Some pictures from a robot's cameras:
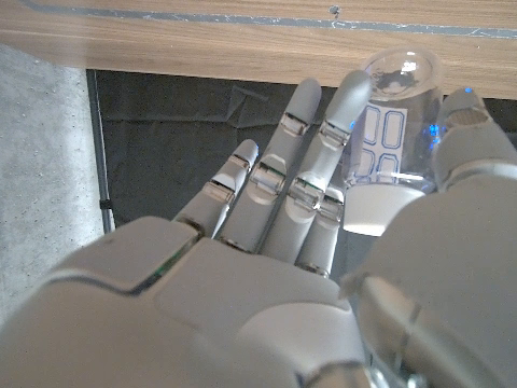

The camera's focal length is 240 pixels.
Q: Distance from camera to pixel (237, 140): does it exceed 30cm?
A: Yes.
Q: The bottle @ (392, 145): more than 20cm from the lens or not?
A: No.
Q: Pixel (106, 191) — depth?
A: Pixel (106, 191) sits about 74.2cm away.
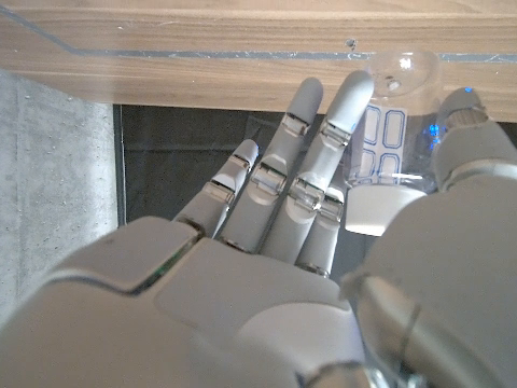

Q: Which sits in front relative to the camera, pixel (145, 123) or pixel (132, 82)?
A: Pixel (132, 82) is nearer the lens.
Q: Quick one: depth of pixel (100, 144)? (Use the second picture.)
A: I'd estimate 72.7cm.
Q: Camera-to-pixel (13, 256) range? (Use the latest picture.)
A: The camera is 55.8cm from pixel (13, 256).
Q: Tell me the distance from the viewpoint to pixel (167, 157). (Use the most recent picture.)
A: Roughly 70.5cm from the viewpoint.
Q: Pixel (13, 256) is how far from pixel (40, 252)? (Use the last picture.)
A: My estimate is 5.0cm.
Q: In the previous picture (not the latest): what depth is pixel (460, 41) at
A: Its depth is about 30.9cm.
